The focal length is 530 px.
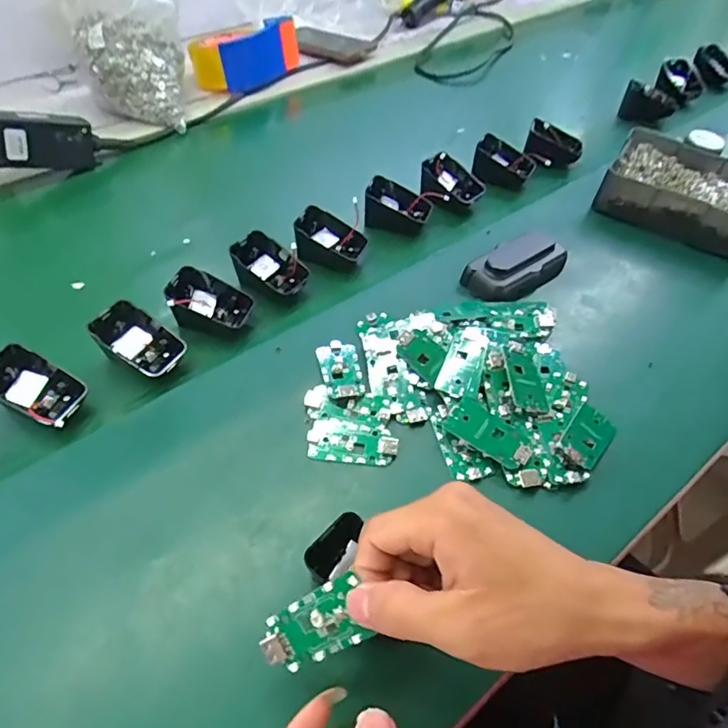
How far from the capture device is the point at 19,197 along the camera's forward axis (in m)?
0.61

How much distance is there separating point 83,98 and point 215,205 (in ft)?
0.70

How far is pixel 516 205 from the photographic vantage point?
62.5 centimetres

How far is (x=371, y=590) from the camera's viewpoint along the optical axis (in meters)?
0.23

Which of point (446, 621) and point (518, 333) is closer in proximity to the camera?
point (446, 621)

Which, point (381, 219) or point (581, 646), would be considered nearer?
point (581, 646)

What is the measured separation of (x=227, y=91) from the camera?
77.1 cm

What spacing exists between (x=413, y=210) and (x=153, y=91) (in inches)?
14.97

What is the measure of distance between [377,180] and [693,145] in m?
0.39

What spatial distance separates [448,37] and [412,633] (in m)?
1.12

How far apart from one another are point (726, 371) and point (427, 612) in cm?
53.4

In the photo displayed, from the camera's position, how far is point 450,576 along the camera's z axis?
0.749ft

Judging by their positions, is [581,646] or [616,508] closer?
[581,646]

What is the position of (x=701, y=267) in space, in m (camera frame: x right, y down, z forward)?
(0.346, -0.096, 0.569)

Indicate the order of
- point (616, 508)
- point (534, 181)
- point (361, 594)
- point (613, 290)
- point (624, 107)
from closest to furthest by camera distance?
point (361, 594), point (616, 508), point (613, 290), point (534, 181), point (624, 107)

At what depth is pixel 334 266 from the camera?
515 mm

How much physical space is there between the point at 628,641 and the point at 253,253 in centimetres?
40.5

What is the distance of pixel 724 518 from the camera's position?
2.867 ft

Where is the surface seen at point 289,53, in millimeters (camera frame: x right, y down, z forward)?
(-110, -448, 809)

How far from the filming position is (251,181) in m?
0.86

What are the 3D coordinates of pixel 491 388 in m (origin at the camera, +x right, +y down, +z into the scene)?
(0.098, 0.021, 0.413)

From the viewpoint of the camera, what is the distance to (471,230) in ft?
1.93

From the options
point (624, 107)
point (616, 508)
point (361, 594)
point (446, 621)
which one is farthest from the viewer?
point (624, 107)
